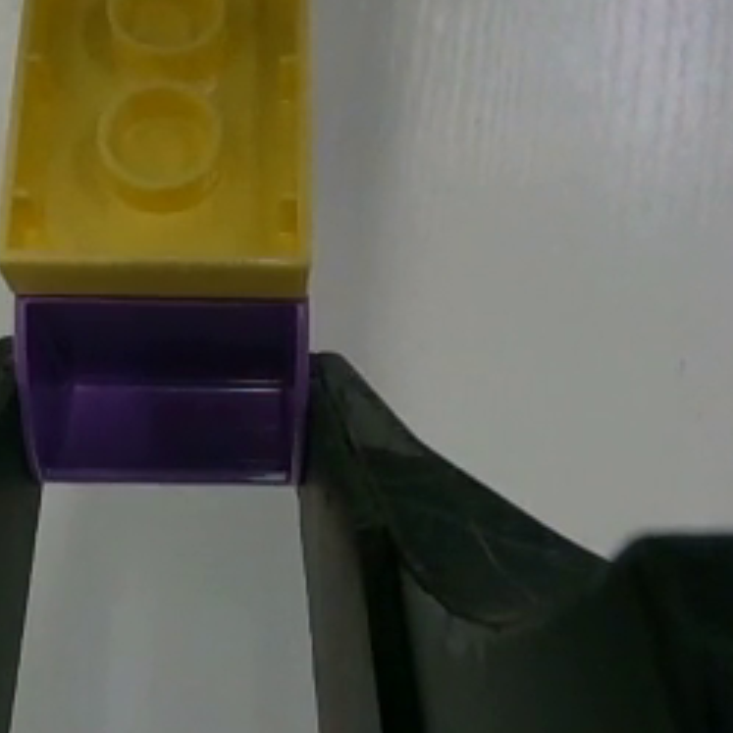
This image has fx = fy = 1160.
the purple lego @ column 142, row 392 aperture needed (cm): 3.3
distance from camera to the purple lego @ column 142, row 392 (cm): 13.9
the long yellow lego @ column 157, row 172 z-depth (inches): 4.9
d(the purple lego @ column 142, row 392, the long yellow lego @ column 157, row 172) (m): 0.030
